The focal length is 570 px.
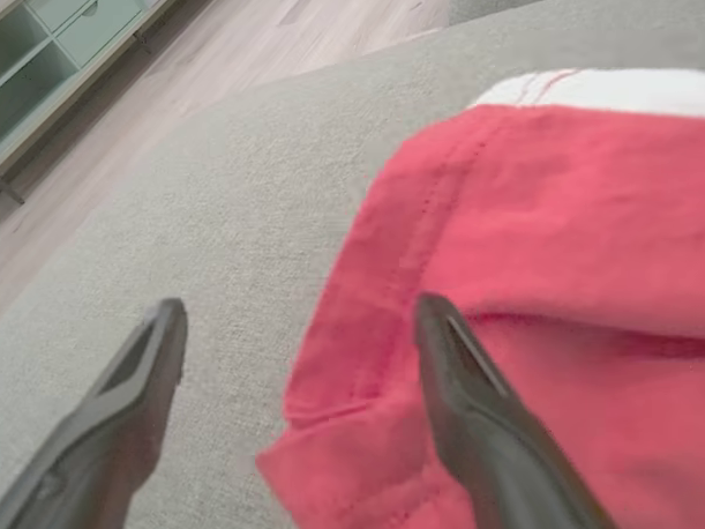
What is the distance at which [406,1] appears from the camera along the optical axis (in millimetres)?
1440

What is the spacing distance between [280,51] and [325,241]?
60.19 inches

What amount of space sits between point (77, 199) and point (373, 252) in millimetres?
1745

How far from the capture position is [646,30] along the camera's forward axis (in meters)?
0.25

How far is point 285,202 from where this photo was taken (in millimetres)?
293

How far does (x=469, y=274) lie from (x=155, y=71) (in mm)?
2386

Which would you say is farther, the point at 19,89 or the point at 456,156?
the point at 19,89

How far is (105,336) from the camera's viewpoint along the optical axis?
0.29 m

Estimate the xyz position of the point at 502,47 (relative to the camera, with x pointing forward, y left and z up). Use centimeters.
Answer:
(30.4, -7.7, 11.2)

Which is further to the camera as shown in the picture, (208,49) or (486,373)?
(208,49)

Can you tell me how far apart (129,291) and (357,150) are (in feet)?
0.49

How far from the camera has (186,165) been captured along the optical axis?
417 millimetres

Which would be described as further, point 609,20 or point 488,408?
point 609,20

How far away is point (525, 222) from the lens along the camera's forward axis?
11.6 cm

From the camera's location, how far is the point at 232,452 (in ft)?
0.65

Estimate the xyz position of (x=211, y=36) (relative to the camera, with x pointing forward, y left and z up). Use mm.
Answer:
(2156, 544, 882)

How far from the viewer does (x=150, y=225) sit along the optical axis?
0.36m
